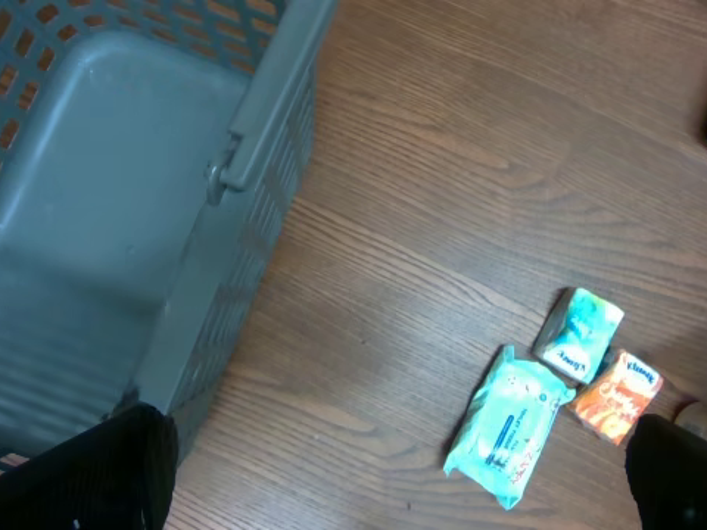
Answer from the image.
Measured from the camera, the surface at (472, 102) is 46.3 centimeters away.
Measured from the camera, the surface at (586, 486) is 42.5 centimeters away.
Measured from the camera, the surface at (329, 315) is 44.6 centimeters away.
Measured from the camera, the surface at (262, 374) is 44.3 centimeters away.
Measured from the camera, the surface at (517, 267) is 44.6 centimeters away.
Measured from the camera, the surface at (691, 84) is 46.0 centimeters away.
